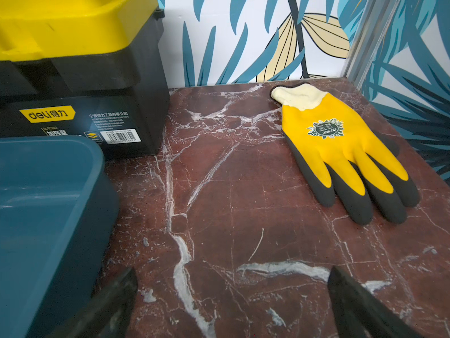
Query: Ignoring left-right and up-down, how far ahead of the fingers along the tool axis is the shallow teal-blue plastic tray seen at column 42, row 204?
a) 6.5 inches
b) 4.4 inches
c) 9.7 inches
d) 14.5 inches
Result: b) 4.4 inches
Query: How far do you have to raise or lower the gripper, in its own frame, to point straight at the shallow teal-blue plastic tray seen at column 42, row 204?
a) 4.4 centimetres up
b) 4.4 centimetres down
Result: b) 4.4 centimetres down
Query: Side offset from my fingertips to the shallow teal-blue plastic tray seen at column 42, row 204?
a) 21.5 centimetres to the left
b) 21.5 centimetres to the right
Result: a) 21.5 centimetres to the left
